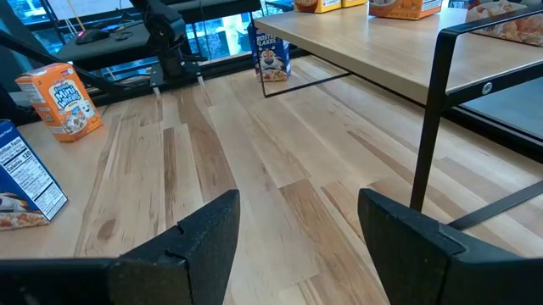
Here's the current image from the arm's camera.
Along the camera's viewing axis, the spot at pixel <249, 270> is 0.245 metres out.
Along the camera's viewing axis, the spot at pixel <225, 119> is 0.499 metres out.
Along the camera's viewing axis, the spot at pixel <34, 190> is 0.313 metres out.
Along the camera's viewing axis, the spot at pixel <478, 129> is 0.372 metres out.
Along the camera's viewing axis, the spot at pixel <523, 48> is 0.195 metres out.
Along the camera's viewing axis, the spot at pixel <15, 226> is 0.325 metres out.
